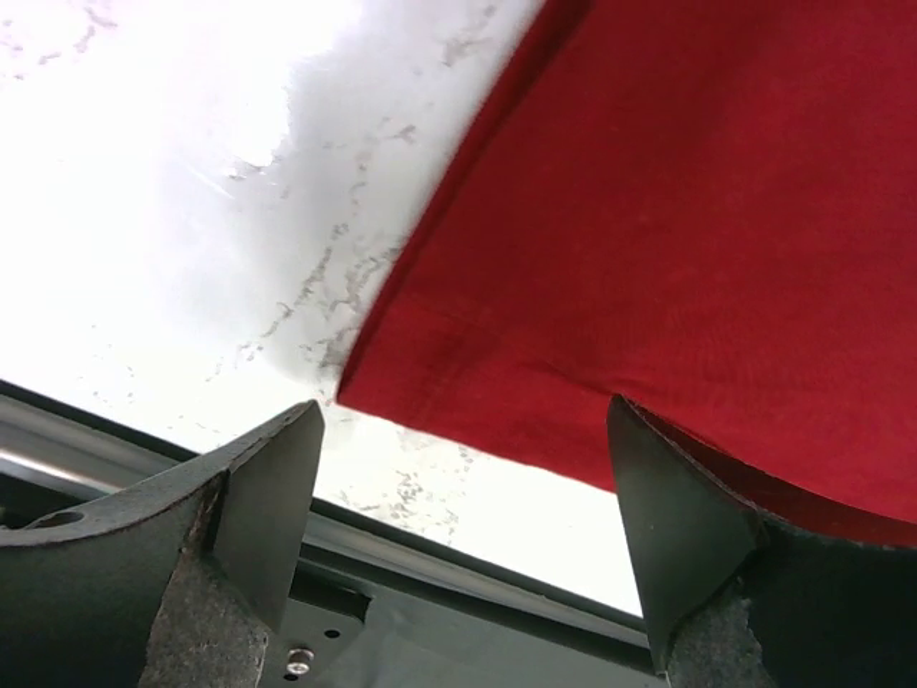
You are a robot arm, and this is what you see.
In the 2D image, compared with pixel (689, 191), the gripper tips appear lower.
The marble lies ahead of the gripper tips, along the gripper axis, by 31 millimeters.
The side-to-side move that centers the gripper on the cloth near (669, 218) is 50 millimeters to the right.
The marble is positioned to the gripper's left.
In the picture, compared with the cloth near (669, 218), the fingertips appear lower.
